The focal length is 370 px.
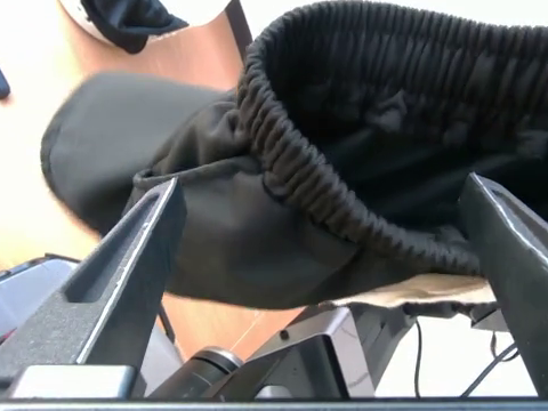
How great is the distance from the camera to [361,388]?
1.455ft

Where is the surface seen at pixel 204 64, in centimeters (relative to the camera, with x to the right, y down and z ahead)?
(-25.4, -52.5, 139.7)

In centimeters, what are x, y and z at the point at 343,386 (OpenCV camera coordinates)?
(8.0, 20.8, 41.9)

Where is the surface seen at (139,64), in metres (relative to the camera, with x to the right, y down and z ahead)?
(-0.419, -0.443, 1.190)

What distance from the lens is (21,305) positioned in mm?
763

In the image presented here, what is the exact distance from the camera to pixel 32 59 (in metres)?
0.964

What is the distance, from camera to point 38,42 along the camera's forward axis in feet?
3.199

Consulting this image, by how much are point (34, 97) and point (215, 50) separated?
690 millimetres

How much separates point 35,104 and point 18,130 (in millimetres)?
81

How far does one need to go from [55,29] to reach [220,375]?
102.3 cm

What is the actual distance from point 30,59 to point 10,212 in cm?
38.5

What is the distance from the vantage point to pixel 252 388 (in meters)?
0.354

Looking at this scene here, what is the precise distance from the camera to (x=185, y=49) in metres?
1.331

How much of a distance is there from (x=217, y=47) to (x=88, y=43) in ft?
1.680

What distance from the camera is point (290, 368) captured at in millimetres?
385

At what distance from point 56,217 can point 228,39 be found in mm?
947

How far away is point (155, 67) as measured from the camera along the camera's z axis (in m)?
1.237

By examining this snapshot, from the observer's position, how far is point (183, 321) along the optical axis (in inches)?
50.45
